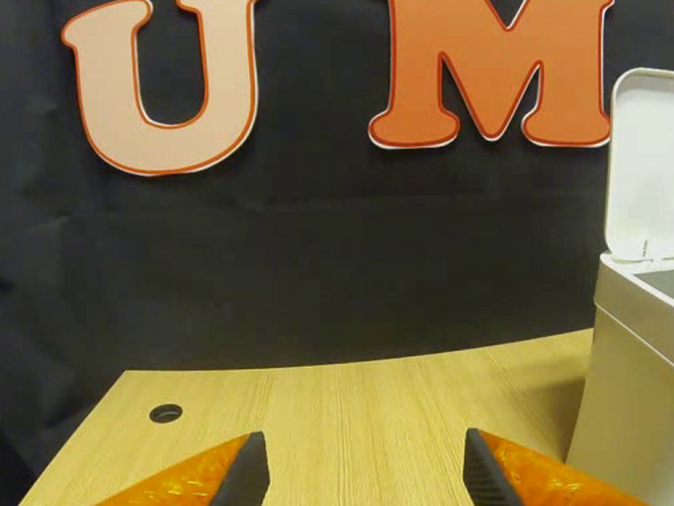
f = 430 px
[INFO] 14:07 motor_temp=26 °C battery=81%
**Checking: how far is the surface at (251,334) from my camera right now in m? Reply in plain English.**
0.651 m or so.

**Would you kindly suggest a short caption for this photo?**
Gripper over an empty wooden table

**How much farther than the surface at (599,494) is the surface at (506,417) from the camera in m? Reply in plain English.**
by 0.446 m

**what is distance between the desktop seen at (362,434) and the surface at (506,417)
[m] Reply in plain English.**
Roughly 0.205 m in a straight line.

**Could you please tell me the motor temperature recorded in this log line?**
The recorded motor temperature is 26 °C.

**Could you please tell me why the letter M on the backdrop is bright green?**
It's actually orange, not green.

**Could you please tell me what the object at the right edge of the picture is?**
A white bin with an open lid

